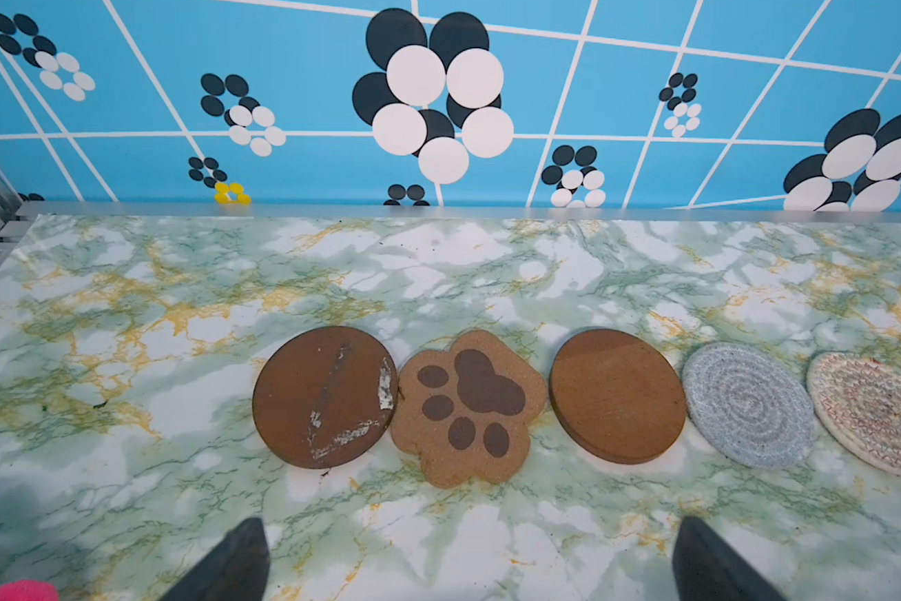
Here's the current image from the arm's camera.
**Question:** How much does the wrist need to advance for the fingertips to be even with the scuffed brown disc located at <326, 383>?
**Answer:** About 9.3 in.

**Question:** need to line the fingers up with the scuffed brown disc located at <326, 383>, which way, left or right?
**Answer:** Going by the photo, left.

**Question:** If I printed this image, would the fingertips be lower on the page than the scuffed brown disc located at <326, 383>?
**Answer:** Yes.

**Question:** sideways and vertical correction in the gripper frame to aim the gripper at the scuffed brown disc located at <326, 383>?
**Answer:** The gripper should go 4.3 in left and 5.9 in down.

